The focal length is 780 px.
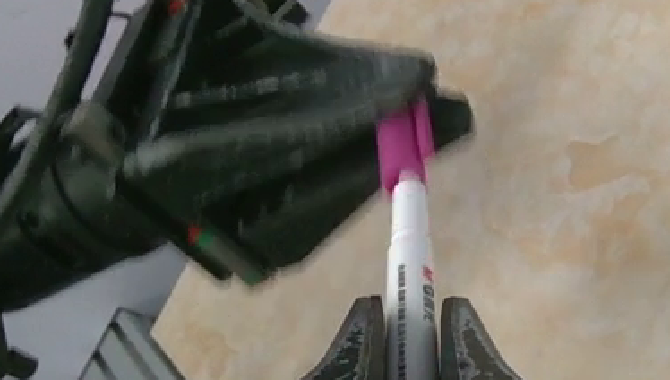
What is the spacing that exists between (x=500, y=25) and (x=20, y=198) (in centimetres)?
30.4

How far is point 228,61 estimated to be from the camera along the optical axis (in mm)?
256

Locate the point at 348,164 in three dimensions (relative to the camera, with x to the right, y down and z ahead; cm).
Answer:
(0.4, -0.7, 21.5)

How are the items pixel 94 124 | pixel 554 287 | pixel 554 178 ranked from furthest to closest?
pixel 554 178 → pixel 554 287 → pixel 94 124

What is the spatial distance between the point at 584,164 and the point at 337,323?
18.3cm

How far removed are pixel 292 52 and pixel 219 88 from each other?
0.094 feet

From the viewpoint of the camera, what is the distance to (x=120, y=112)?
9.55 inches

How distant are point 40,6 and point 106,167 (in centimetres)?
42.2

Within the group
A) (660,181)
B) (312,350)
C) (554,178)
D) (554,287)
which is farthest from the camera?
(312,350)

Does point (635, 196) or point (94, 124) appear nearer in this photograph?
point (94, 124)

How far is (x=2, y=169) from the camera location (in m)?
0.29

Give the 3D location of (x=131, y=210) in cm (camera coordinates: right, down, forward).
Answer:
(-5.7, 0.6, 23.2)

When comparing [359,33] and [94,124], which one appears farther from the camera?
[359,33]

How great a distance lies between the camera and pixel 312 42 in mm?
234

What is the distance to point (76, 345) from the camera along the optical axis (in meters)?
0.69

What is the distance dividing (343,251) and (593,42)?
0.20m

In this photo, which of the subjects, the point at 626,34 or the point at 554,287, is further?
the point at 626,34

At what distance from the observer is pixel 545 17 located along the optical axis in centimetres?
44.1

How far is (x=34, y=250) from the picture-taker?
0.917 ft

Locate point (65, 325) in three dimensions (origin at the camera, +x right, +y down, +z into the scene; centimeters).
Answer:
(-22.2, 11.4, 68.1)

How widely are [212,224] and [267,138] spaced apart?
0.125 feet

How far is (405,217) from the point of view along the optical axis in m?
0.16

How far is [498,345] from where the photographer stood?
0.37 metres
